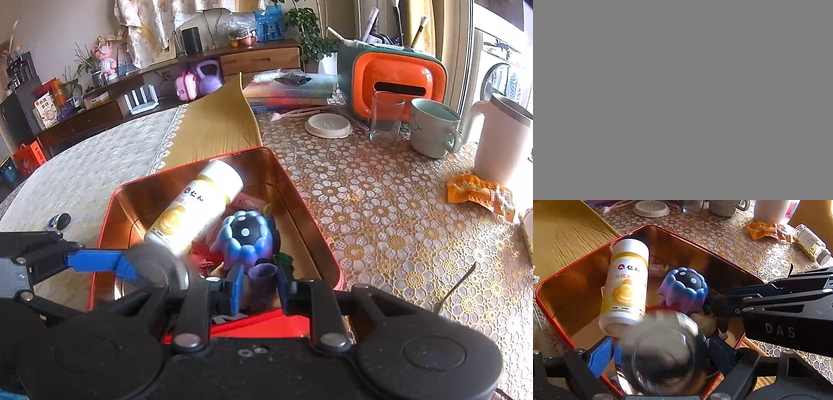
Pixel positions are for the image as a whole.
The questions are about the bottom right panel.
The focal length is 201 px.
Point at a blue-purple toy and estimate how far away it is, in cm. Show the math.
Location: (685, 287)
Opposite edges: (664, 279), (704, 300)
Apparent span = sqrt((704 - 664)**2 + (300 - 279)**2) = 45 px
Physical span ~ 4.8 cm
Depth = focal length * physical span / apparent span = 201 * 4.8 / 45 = 21.4 cm
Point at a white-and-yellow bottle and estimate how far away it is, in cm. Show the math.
Location: (626, 287)
Opposite edges: (603, 286), (647, 290)
Apparent span = sqrt((647 - 603)**2 + (290 - 286)**2) = 44 px
Physical span ~ 4.5 cm
Depth = focal length * physical span / apparent span = 201 * 4.5 / 44 = 20.6 cm
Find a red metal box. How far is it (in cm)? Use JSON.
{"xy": [562, 284], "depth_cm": 20.2}
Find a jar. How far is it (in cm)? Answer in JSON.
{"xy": [811, 244], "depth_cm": 34.8}
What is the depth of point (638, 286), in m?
0.201
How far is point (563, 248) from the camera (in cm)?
32.4
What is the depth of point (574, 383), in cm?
6.9
